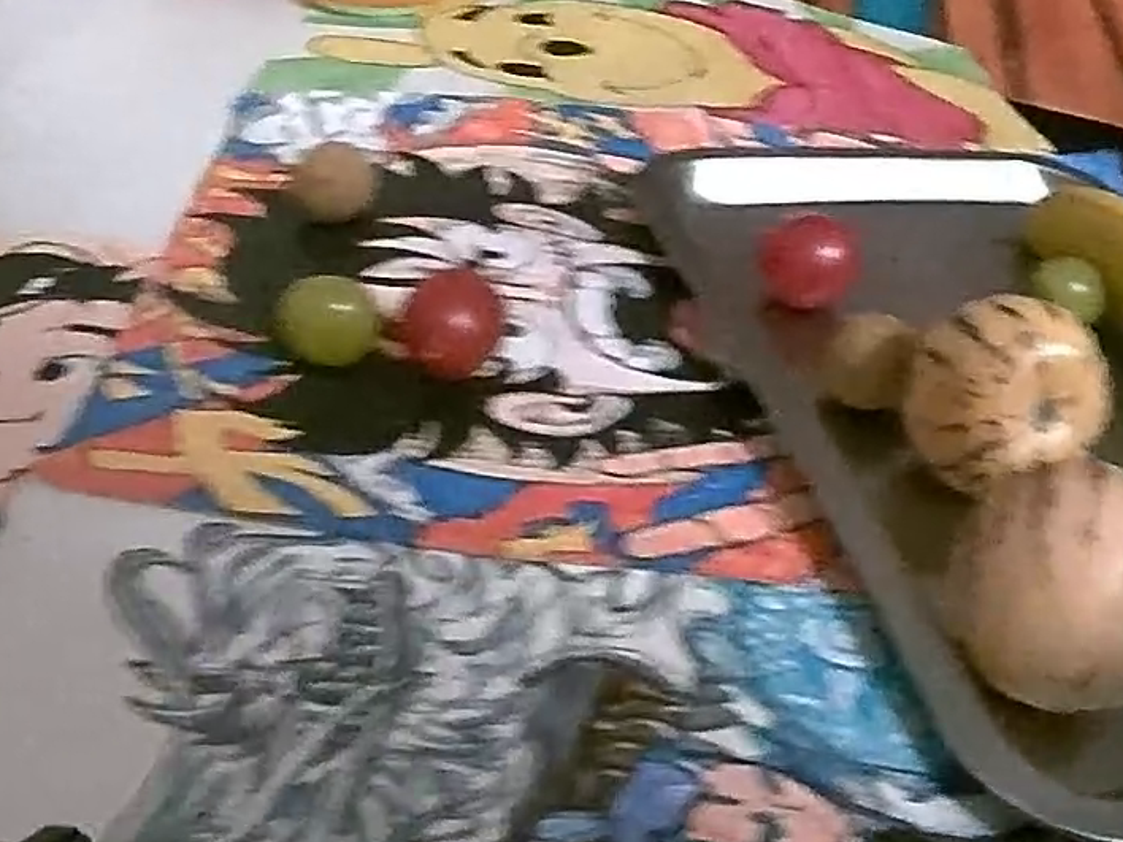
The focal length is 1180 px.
If the small brown fruit located at (x=871, y=360) were moved halfway toward the green grape located at (x=327, y=321), would it then be left of the green grape located at (x=327, y=321) in the camera's view?
=> No.
From the viewpoint of someone standing in front of the camera but facing toward the lens, on which side, left or right, does the red grape located at (x=454, y=324) sit relative to the small brown fruit located at (x=871, y=360)?
=> Right.
